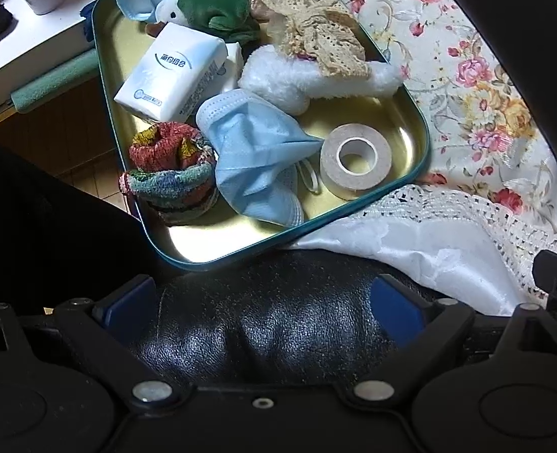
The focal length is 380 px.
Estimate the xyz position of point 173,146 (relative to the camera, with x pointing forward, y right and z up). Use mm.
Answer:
(207, -60, 45)

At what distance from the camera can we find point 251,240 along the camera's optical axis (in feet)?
0.820

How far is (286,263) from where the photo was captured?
223 mm

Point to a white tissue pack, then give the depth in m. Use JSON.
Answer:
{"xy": [175, 76], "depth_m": 0.225}

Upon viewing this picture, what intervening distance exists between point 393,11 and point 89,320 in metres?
0.267

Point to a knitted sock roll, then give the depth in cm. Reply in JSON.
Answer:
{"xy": [171, 171], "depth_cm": 20.8}

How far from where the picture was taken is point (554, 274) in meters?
0.129

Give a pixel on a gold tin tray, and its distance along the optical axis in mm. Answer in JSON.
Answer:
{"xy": [403, 115], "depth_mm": 252}

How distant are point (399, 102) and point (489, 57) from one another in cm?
7.4

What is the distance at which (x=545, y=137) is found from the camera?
18.7 centimetres

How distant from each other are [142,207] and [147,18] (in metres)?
0.185

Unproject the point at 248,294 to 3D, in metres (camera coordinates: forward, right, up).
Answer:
(0.215, -0.017, -0.039)

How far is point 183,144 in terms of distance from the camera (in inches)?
8.31

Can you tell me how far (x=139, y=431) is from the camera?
0.051 m

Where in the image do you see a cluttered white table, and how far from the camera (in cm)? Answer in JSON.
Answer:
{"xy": [11, 39], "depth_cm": 33.4}

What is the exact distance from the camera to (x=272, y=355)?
0.652 feet

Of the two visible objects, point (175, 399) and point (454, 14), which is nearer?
point (175, 399)

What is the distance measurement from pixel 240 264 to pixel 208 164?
6.5cm

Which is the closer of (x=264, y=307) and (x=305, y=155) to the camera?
(x=264, y=307)

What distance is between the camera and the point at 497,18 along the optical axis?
0.600ft

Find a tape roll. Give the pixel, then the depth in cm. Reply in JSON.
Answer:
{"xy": [355, 161], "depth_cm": 24.9}

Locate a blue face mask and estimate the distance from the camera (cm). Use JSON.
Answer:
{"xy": [256, 156], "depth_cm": 20.3}

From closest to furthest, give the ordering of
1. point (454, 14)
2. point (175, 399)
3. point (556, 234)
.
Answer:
point (175, 399) → point (556, 234) → point (454, 14)
